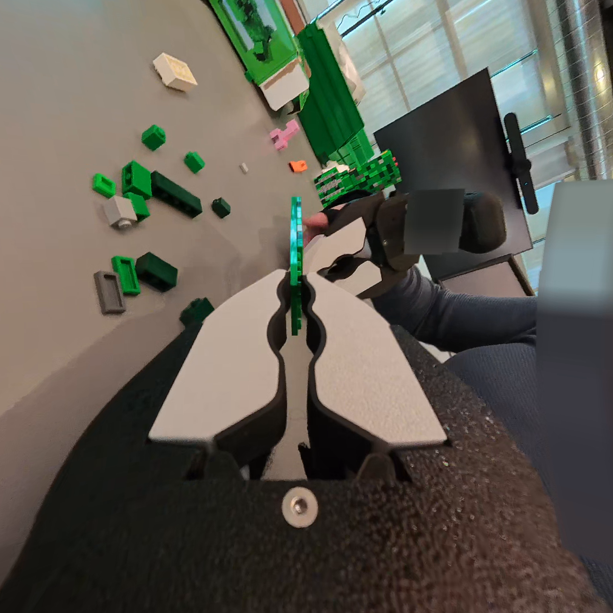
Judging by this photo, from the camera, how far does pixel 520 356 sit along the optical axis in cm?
34.7

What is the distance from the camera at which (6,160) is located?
0.096 metres

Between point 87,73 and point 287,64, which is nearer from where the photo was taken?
point 87,73

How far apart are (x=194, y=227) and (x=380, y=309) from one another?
1.080 ft

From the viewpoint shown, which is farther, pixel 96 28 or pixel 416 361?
pixel 96 28

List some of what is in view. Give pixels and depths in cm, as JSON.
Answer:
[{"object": "grey table", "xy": [32, 51], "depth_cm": 11.9}, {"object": "built green model", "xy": [357, 180], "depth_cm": 56.2}, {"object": "white brick", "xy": [174, 71], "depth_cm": 20.2}, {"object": "green plate", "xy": [295, 247], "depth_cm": 15.5}, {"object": "green set box", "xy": [247, 12], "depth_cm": 38.6}]

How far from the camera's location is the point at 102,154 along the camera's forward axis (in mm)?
134

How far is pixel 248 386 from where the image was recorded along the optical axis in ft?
0.248

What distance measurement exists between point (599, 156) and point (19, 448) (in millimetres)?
4514

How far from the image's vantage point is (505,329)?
0.415 m

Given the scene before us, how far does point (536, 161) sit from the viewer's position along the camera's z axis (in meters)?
3.658

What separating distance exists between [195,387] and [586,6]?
4.312 metres

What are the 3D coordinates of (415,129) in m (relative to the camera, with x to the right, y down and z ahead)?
(0.961, -1.567, 2.655)

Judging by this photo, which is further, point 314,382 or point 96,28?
point 96,28

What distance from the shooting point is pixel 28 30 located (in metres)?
0.121

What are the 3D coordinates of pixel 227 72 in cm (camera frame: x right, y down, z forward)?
(-9.4, -28.2, 35.2)

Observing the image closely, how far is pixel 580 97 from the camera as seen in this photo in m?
2.946
